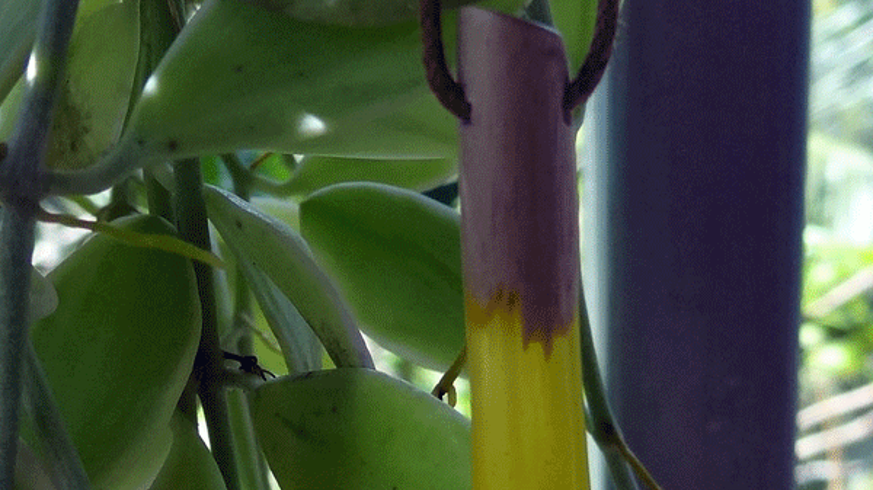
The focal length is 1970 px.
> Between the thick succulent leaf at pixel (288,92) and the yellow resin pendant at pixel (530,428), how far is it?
Around 3.5 cm.
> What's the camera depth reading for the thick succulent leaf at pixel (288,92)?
Close to 16.8 cm.
